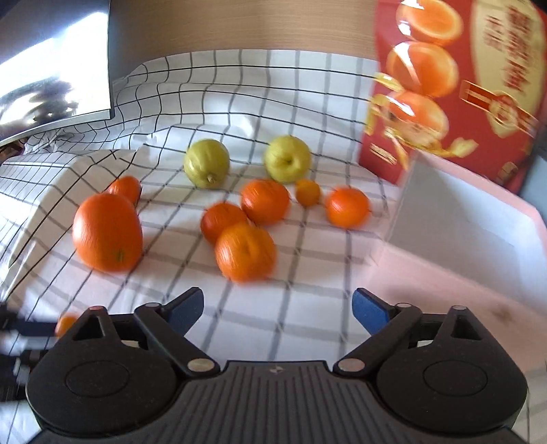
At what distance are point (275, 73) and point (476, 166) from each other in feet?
1.052

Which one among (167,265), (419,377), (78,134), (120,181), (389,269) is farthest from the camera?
(78,134)

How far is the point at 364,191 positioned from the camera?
0.309 metres

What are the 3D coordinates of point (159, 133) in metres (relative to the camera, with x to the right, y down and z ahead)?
(-0.189, -0.158, 0.360)

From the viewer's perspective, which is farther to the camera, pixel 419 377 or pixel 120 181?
pixel 120 181

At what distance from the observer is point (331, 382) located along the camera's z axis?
0.168 ft

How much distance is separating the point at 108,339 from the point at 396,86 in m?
0.352

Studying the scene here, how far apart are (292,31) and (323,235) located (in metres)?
0.311

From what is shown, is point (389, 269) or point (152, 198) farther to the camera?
point (152, 198)

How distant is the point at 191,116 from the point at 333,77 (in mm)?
230

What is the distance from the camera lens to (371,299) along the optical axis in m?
0.113

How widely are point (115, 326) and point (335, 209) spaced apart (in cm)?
21.2

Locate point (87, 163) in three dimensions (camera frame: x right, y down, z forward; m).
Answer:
(-0.286, -0.101, 0.297)

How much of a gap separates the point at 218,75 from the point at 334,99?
0.199 m

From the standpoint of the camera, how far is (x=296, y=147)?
282mm

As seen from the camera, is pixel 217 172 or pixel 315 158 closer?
pixel 217 172

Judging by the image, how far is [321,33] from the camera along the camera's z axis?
291 millimetres

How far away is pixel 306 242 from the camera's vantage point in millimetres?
241

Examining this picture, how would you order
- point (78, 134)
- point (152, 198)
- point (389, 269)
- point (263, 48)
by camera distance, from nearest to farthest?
1. point (389, 269)
2. point (152, 198)
3. point (263, 48)
4. point (78, 134)

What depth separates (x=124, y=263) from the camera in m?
0.182

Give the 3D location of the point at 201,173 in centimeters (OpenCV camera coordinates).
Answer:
(-8.4, -6.4, 27.1)

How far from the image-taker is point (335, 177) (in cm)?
33.4

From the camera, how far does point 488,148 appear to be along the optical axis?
0.218 metres
